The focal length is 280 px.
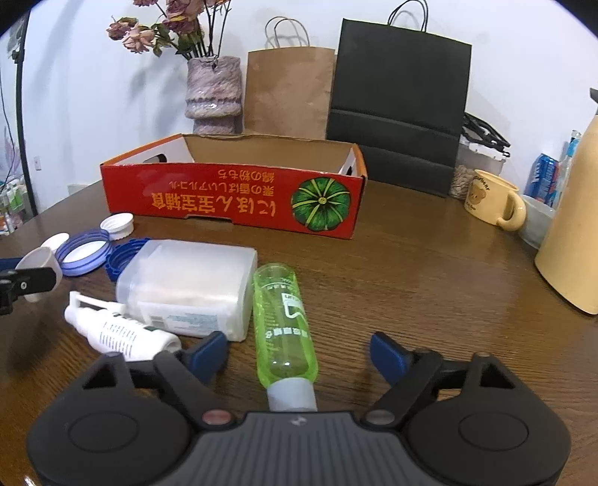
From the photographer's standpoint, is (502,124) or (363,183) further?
(502,124)

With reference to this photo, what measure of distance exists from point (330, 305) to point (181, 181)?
0.207 metres

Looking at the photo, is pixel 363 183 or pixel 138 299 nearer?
pixel 138 299

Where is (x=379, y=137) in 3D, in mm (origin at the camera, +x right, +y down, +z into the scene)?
(149, -250, 466)

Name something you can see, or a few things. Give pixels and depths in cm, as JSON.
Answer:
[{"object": "frosted container", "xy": [187, 288], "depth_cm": 15.2}, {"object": "tabletop", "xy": [430, 284], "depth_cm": 24.1}, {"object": "red box", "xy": [232, 194], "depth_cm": 27.8}]

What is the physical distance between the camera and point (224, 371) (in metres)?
0.151

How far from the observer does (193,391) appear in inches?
2.59

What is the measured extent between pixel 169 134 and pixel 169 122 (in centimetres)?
3.7

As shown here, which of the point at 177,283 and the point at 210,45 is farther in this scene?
the point at 210,45

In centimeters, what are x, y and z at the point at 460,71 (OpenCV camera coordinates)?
(29.2, -36.2, 34.4)

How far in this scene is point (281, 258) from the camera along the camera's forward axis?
0.255 meters

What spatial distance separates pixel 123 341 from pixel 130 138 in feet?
2.970

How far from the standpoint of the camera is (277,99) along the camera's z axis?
0.517 m

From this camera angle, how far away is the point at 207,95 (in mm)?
487

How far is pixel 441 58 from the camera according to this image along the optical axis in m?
0.345

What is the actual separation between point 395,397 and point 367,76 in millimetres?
533

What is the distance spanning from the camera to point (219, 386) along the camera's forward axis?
0.466 feet

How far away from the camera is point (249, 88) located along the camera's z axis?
0.536 meters
